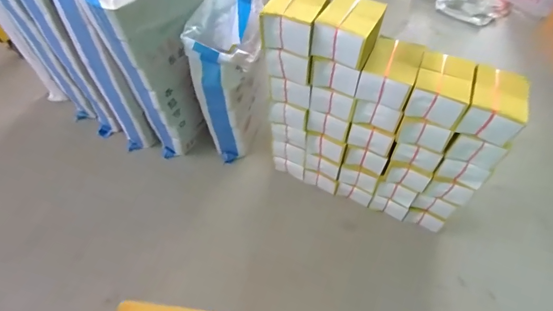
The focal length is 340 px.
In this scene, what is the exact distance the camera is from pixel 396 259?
1351 millimetres

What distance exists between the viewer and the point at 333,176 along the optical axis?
4.645 ft

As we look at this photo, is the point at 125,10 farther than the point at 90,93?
No

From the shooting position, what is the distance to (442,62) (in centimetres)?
100.9

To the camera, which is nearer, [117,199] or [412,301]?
[412,301]

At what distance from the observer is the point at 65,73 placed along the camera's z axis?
61.06 inches

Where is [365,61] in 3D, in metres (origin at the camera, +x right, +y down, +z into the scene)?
(0.291, -0.303, 1.070)

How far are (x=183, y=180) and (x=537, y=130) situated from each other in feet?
7.415

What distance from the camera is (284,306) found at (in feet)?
4.549

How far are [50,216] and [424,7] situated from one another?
8.326 ft

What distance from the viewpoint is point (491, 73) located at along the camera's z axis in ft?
3.270

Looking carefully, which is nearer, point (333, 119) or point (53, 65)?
point (333, 119)

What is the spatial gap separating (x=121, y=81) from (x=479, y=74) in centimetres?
130.9

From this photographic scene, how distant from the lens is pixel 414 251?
1.346 m

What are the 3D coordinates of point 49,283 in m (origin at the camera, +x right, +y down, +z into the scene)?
(-0.878, 0.499, 1.374)

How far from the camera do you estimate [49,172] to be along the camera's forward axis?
1.680 metres

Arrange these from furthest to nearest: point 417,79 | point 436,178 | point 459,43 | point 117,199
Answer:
point 459,43 → point 117,199 → point 436,178 → point 417,79

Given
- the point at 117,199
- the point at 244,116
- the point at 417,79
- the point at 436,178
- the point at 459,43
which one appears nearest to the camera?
the point at 417,79

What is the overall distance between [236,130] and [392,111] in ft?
2.290

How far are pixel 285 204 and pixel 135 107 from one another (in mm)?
783

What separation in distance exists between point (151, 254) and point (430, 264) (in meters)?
1.204

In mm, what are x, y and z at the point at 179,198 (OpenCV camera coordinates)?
(-457, 203, 1633)

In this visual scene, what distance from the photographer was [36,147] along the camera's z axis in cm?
171.3
